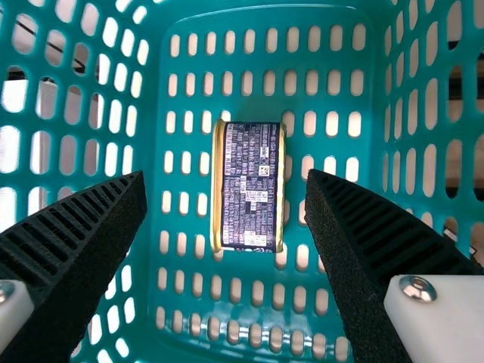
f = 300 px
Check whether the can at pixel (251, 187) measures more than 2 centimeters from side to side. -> yes
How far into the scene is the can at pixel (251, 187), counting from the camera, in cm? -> ~20.2 centimeters
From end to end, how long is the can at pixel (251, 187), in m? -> ~0.090 meters
